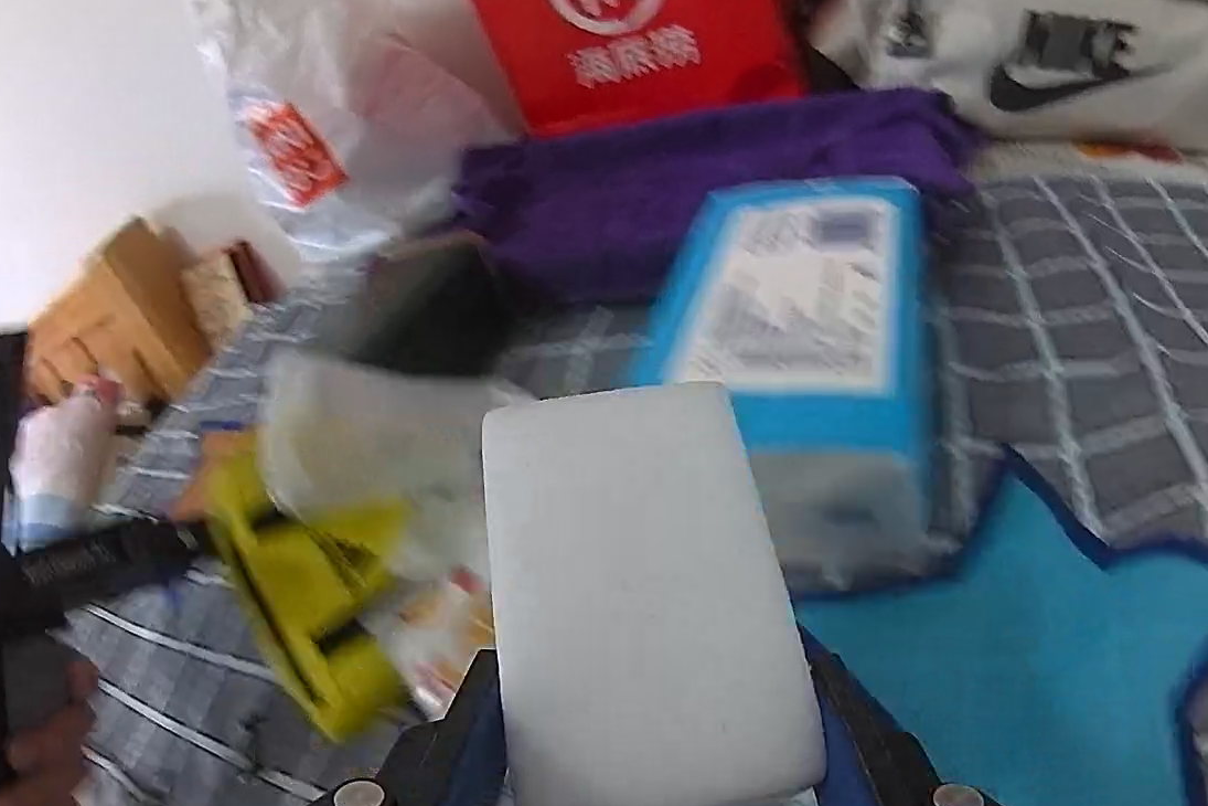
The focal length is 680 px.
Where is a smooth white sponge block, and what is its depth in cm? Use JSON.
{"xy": [645, 605], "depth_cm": 10.0}
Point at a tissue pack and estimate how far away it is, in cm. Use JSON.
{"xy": [800, 339], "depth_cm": 19.8}
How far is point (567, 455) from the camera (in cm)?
11.4
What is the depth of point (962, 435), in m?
0.226
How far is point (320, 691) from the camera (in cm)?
19.4
